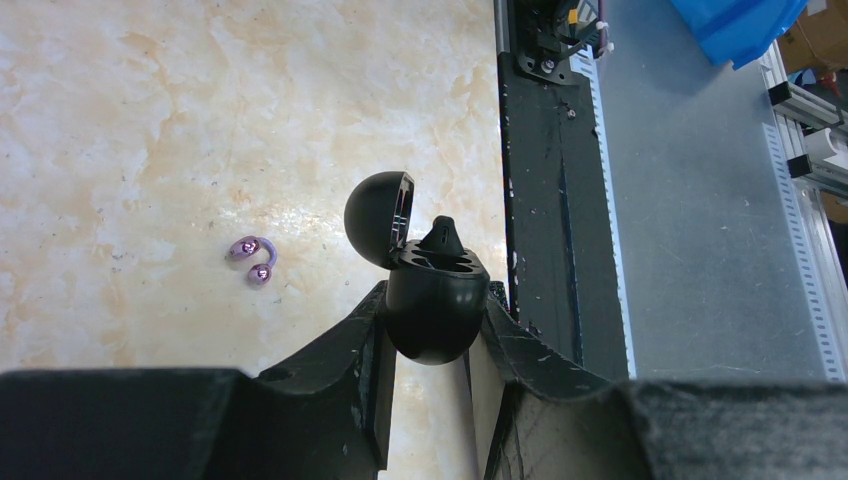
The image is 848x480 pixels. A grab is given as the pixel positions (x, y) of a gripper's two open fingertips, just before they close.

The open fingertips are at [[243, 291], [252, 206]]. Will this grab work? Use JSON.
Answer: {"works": true}

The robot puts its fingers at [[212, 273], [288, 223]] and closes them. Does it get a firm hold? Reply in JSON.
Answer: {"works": false, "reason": "slips"}

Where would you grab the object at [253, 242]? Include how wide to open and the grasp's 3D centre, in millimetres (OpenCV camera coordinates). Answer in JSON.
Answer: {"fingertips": [[246, 275], [249, 220]], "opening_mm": 35, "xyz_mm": [-113, 5, 266]}

